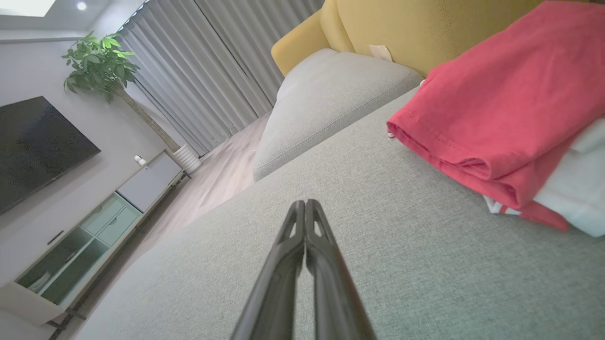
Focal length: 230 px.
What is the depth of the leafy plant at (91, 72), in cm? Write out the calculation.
True size: about 76.1 cm
Opposite edges: (71, 90), (119, 49)
Apparent size = sqrt((119 - 71)^2 + (90 - 49)^2) = 63 px
Depth = focal length * true size / apparent size = 230 * 76.1 / 63 = 277.8 cm
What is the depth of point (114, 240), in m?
1.940
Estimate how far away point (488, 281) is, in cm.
13.7
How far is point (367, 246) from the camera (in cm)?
19.7
